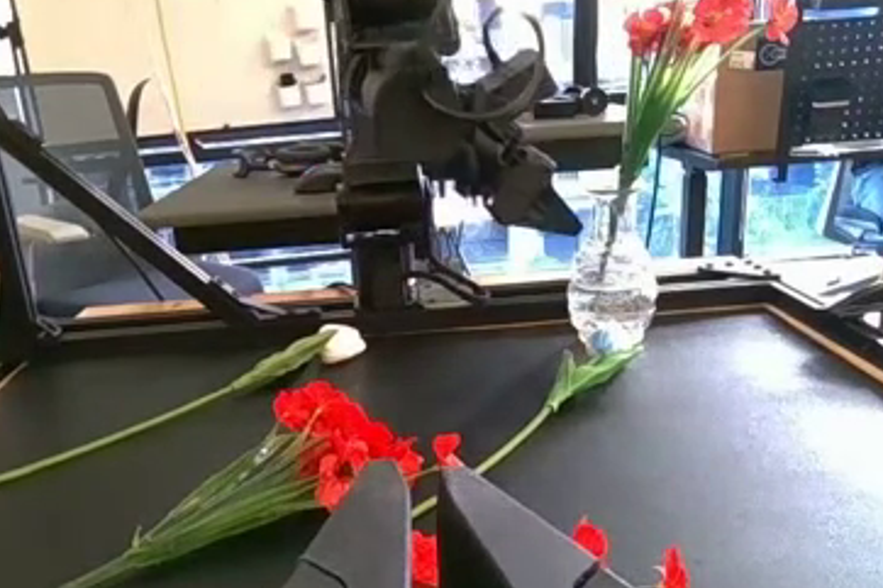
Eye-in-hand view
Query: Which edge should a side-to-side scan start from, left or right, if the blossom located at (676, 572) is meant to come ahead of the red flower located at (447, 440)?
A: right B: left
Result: A
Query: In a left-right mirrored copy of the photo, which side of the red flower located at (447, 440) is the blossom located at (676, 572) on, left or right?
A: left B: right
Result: A
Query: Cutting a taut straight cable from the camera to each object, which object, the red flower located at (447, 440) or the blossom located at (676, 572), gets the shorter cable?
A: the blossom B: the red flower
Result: A
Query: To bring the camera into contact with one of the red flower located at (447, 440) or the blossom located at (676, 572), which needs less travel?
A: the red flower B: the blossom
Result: B
